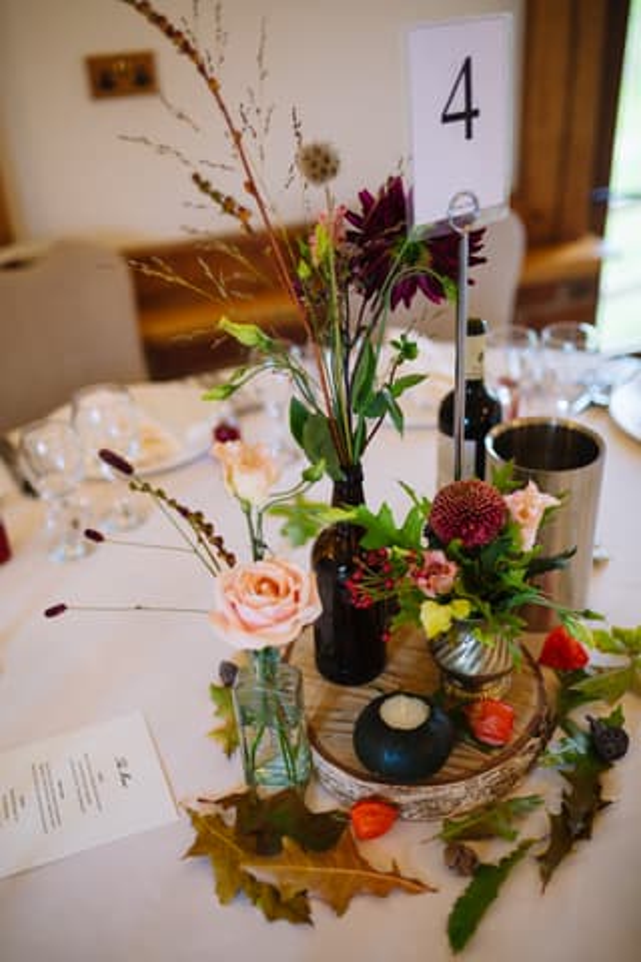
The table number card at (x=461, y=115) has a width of 9.6 centimetres.
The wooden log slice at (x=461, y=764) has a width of 23.2 centimetres.
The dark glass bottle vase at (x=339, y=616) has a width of 6.3 centimetres.
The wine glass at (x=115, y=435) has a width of 8.1 centimetres.
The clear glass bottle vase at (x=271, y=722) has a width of 6.3 centimetres.
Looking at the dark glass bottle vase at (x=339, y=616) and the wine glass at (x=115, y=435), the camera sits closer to the dark glass bottle vase.
